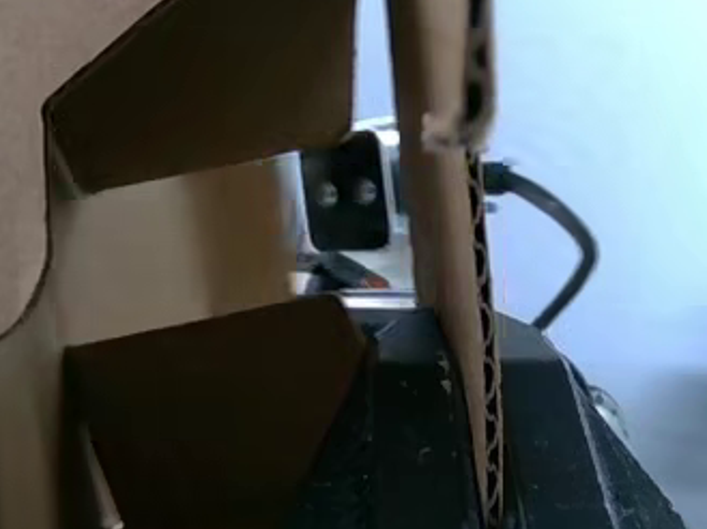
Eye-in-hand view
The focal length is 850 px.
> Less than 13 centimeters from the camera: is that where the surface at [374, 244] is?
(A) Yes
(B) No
B
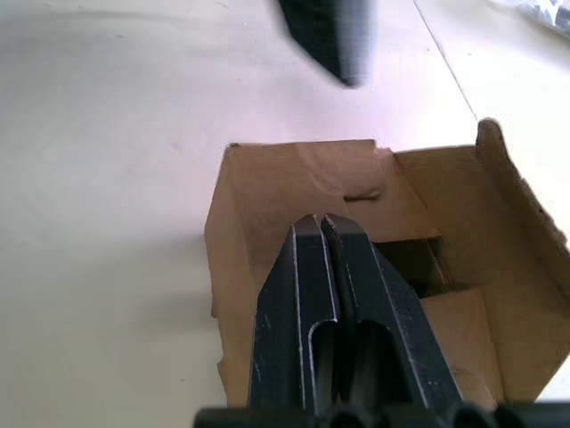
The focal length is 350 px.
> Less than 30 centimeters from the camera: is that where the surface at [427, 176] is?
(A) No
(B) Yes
B
